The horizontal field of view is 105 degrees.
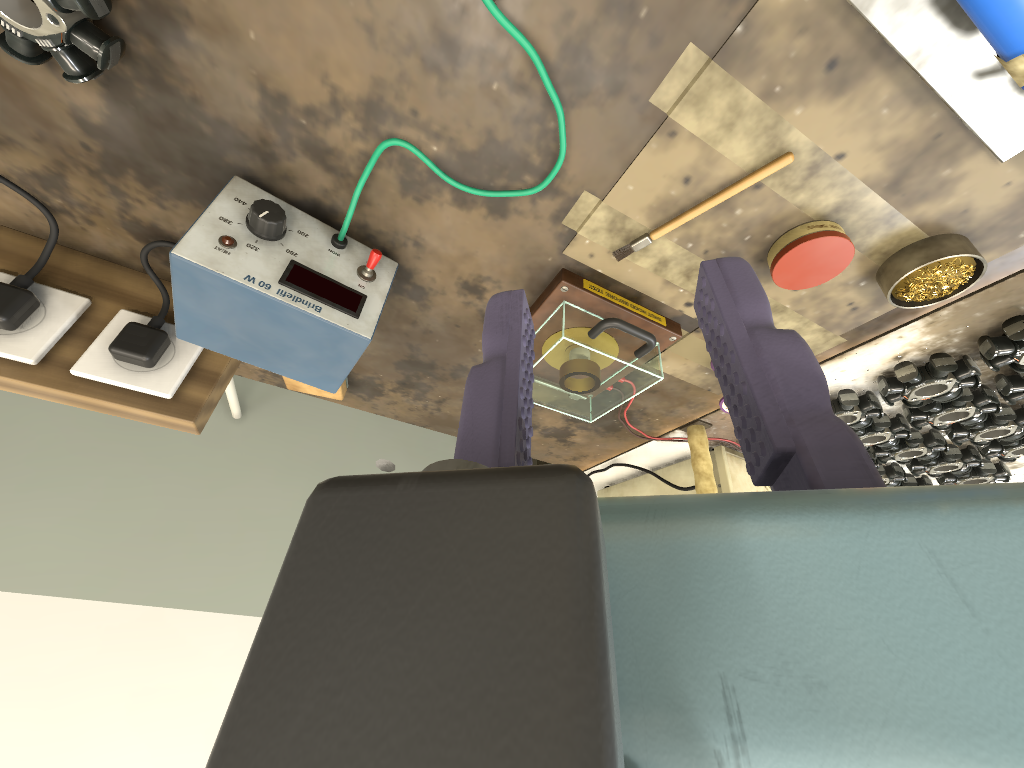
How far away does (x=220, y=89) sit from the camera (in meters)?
0.29

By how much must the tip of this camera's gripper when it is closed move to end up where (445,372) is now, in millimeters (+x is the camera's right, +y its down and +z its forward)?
(-105, 5, 466)

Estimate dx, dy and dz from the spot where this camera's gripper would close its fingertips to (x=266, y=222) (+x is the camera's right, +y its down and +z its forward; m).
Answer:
(-0.201, -0.106, 0.195)

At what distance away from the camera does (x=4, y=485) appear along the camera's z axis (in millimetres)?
777

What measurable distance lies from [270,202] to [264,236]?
28 mm

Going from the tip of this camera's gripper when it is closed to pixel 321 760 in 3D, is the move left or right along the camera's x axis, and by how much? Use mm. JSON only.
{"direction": "left", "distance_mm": 20}

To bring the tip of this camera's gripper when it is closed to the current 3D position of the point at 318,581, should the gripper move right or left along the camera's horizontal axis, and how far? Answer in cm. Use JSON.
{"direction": "left", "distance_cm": 2.4}

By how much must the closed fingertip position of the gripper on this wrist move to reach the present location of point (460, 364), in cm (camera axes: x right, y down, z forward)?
(-8.0, -0.5, 44.4)

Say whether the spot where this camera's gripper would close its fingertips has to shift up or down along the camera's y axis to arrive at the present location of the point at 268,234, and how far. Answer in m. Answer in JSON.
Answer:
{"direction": "up", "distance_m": 0.100}

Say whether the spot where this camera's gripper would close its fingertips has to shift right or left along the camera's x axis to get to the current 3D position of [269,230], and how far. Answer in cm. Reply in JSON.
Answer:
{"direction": "left", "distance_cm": 20.3}

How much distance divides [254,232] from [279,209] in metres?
0.03

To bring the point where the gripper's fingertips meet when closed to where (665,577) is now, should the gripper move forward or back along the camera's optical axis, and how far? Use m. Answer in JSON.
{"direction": "back", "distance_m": 0.069}

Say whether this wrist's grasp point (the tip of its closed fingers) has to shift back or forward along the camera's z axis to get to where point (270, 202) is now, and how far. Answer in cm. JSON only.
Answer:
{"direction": "forward", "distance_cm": 20.3}

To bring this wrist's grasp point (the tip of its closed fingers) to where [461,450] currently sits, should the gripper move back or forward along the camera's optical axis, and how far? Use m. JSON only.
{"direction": "back", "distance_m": 0.035}

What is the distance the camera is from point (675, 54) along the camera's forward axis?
24.6 centimetres

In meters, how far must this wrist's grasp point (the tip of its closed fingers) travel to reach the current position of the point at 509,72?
0.24

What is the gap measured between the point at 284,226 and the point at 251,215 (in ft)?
0.08

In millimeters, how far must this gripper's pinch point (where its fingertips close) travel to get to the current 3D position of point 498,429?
47

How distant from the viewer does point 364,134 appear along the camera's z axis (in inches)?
11.99

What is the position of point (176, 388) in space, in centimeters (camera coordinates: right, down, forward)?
(-35.7, 0.5, 41.7)
